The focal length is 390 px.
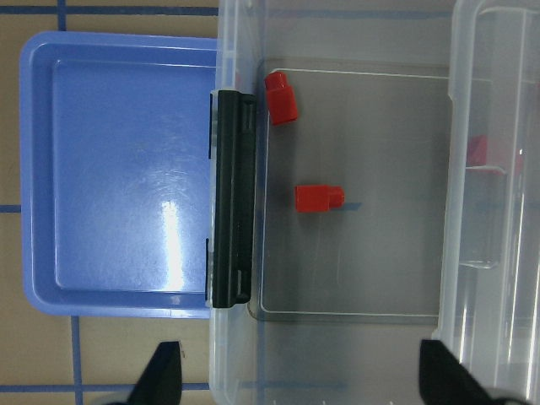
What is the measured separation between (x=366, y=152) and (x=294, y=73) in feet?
0.437

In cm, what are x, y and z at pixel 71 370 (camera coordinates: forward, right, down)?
(50.5, -26.3, 21.9)

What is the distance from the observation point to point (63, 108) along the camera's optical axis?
477 millimetres

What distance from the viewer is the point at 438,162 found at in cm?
49.7

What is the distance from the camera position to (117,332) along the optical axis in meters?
0.502

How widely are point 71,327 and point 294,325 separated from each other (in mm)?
286

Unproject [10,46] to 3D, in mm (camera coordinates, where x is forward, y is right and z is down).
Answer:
(471, -319, -189)

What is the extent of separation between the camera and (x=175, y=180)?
1.603 ft

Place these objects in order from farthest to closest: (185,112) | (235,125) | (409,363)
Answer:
(409,363) > (185,112) > (235,125)

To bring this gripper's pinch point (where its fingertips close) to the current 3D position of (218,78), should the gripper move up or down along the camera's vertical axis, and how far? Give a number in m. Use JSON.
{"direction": "up", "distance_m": 0.160}

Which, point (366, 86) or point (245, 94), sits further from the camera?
point (366, 86)

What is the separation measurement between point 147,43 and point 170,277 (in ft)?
0.932

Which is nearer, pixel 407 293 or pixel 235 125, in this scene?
pixel 235 125

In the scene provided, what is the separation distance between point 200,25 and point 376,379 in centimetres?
50.6

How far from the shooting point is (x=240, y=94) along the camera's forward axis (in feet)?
1.038

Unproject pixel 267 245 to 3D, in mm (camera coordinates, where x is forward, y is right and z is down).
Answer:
(498, -8, 56)

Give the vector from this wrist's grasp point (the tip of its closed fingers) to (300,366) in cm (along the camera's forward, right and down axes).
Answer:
(35.3, 2.4, 15.8)

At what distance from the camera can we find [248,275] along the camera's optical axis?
13.16 inches

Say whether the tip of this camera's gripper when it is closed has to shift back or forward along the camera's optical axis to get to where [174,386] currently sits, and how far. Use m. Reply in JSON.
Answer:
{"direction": "back", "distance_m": 0.026}

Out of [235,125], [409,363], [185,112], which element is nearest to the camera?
[235,125]

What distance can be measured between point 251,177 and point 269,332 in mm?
262

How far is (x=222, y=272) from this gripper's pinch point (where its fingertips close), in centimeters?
17.1

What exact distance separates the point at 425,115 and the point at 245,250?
0.308 meters

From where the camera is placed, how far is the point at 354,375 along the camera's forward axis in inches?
20.35

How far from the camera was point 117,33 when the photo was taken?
457mm

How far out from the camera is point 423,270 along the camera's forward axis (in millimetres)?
508
